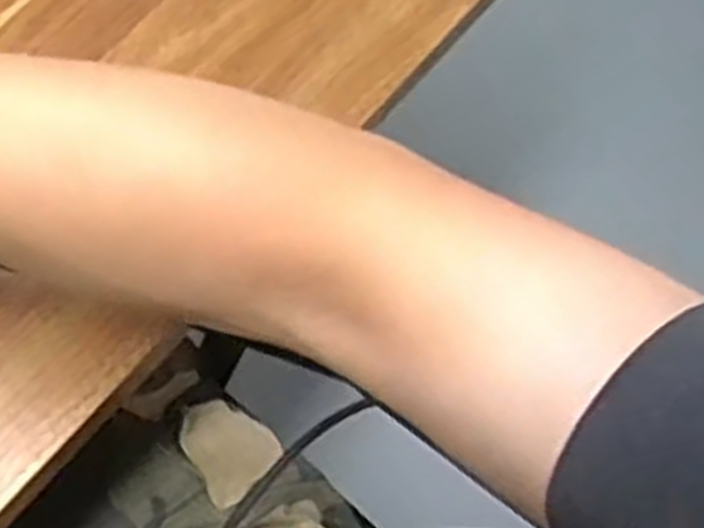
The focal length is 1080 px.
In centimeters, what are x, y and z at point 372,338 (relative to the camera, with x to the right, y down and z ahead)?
(0.4, 2.1, 31.5)

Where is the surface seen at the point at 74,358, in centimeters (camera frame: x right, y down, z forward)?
(-12.0, 4.2, 46.0)

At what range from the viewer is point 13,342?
456mm

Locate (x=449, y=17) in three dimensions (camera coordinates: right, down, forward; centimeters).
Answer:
(4.7, -12.7, 57.6)

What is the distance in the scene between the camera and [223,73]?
0.544 m

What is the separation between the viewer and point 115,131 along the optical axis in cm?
30.0

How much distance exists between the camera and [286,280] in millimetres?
313

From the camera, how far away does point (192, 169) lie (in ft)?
0.990

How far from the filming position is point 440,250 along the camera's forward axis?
12.09 inches

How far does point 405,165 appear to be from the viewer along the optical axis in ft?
1.062

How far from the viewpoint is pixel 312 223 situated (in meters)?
0.305

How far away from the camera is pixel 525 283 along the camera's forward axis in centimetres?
30.4
